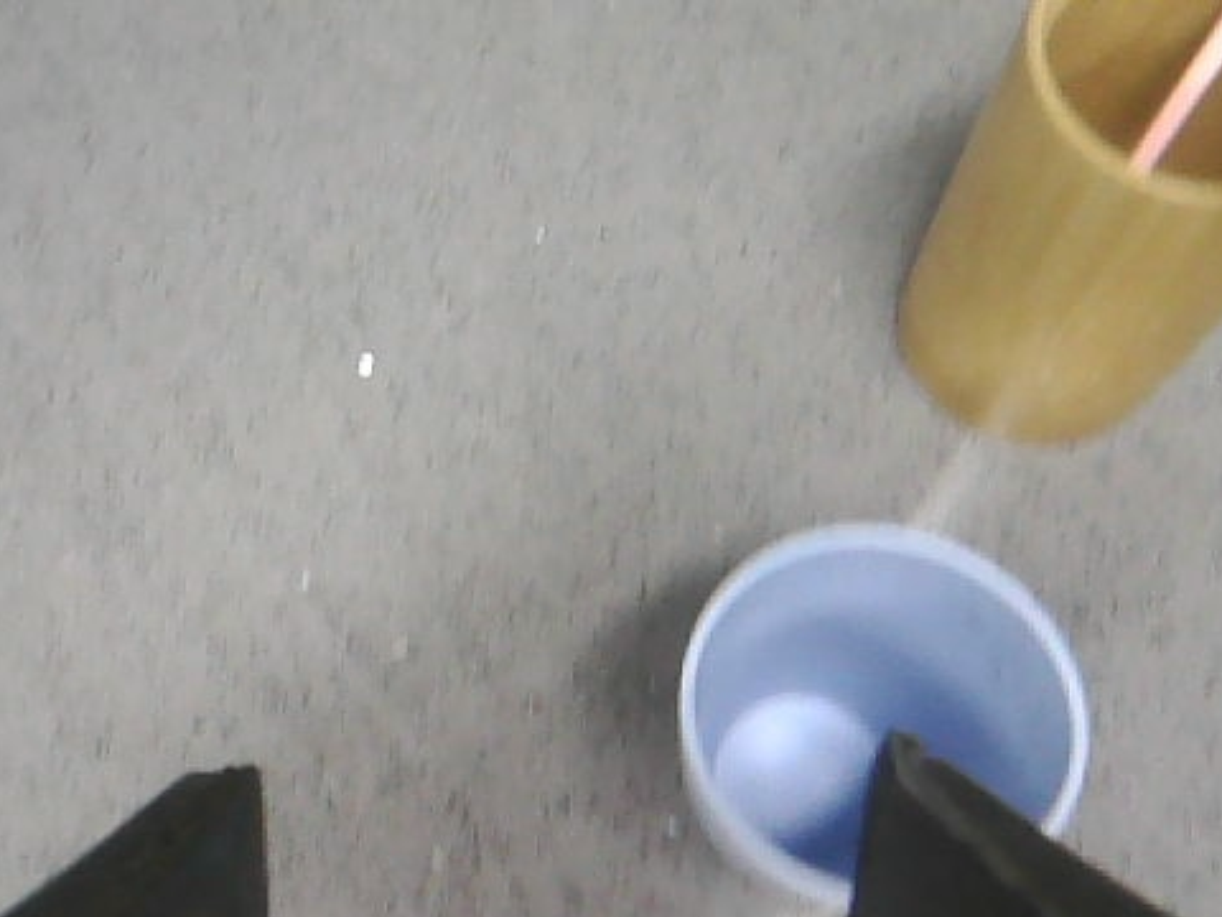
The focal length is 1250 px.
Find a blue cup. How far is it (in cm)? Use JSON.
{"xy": [849, 635], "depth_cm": 30.3}
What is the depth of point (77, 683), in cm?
36.2
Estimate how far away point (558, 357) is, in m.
0.39
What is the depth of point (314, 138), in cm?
42.1
